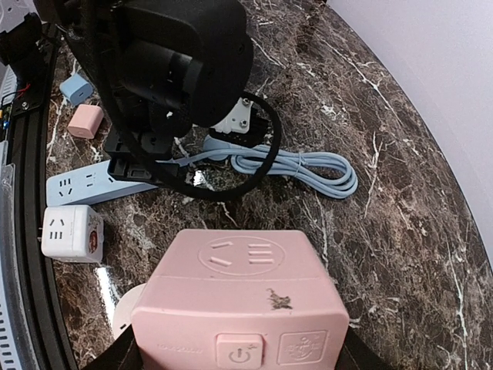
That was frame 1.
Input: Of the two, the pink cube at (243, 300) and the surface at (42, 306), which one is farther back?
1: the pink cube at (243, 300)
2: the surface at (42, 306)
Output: 2
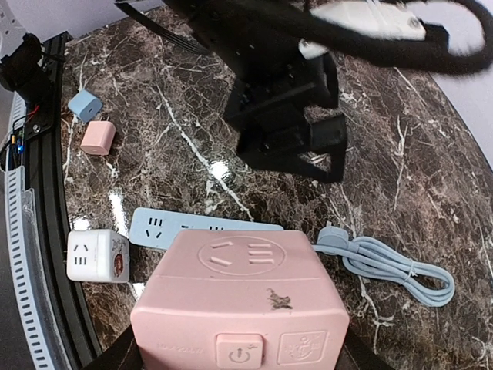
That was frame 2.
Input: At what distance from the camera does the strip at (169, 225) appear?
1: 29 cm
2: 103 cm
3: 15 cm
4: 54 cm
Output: 1
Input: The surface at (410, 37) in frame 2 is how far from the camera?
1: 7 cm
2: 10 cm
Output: 2
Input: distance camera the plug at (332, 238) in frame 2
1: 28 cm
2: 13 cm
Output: 1
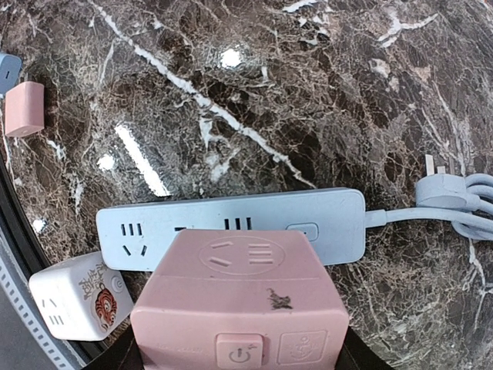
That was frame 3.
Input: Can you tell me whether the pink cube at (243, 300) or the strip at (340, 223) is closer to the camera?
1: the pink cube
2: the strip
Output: 1
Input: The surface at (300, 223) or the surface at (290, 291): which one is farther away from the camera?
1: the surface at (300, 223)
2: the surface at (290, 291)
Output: 1
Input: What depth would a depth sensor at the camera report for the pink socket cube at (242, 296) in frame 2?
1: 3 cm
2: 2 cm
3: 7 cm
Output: 3
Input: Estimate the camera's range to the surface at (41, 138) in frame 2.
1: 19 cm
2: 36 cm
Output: 2
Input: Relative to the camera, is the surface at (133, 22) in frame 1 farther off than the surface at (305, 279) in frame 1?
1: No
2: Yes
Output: 2
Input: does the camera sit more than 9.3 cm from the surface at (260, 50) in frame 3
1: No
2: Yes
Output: 2
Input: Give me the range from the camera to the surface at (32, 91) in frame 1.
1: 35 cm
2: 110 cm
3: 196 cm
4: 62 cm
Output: 1
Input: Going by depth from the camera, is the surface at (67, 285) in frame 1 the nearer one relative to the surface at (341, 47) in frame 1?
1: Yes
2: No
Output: 1
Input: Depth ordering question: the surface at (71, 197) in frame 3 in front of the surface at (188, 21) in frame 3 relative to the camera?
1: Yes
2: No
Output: 2
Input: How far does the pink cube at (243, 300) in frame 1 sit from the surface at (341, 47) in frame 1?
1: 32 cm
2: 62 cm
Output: 2
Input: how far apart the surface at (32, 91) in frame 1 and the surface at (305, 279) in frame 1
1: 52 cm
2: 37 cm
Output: 1
